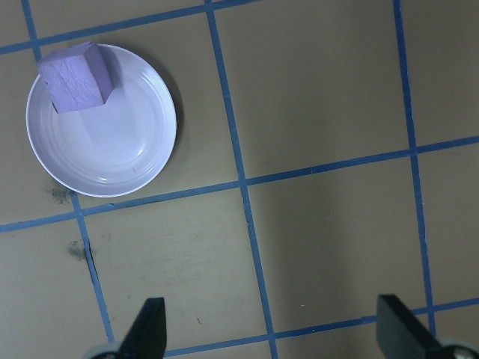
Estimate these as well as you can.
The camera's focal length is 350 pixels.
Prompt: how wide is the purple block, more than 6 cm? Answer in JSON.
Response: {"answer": true}

